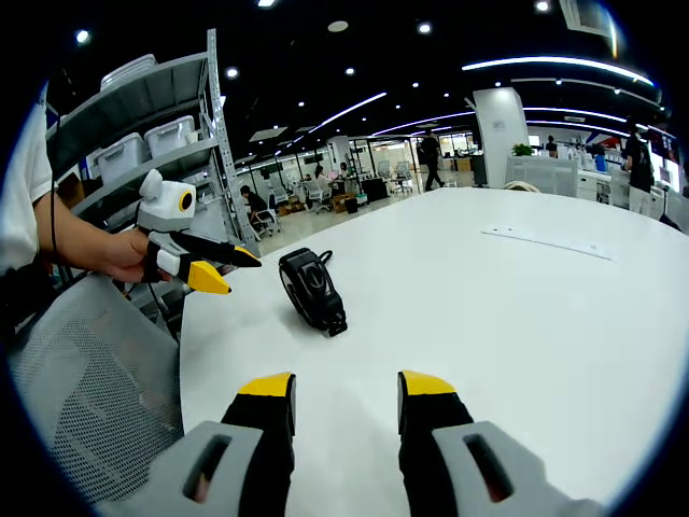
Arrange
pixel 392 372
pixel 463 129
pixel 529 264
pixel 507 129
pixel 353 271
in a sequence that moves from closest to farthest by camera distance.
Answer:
pixel 392 372
pixel 529 264
pixel 353 271
pixel 507 129
pixel 463 129

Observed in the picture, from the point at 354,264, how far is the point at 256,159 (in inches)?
229.91

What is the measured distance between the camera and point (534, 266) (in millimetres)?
256

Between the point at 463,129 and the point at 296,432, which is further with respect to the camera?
the point at 463,129

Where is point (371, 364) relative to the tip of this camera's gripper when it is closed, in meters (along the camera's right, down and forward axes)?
(0.018, 0.029, 0.071)

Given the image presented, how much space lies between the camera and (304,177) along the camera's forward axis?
5.335 metres

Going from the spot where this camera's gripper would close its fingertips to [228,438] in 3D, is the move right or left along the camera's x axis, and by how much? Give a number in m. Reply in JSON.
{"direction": "left", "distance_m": 0.042}

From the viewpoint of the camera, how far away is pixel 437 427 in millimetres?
56

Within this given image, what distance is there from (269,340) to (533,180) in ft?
4.113

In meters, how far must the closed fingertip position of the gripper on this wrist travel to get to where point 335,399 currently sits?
0.067

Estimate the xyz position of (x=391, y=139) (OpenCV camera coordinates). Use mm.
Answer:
(1111, -3254, 5122)

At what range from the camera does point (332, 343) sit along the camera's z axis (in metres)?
0.237

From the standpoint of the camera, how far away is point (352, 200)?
4.396m

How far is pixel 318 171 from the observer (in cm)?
519.6

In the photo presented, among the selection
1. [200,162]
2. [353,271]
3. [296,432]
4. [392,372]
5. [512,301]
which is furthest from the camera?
[200,162]

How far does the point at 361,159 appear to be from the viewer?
5.330 m

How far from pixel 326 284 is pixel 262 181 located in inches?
225.69

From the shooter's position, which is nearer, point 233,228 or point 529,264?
point 529,264

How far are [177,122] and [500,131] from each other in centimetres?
541.8

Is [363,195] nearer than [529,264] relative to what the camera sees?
No

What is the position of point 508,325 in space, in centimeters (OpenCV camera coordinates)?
(16.5, 6.1, 18.6)

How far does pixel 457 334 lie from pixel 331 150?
5.919m

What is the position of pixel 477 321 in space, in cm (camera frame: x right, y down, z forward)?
(13.6, 5.8, 20.7)

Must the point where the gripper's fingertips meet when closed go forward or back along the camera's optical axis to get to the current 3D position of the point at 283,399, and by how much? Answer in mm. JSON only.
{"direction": "back", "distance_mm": 44}

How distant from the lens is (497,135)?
352.6 centimetres

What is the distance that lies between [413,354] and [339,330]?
0.088 m

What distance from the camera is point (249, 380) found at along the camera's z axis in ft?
0.663
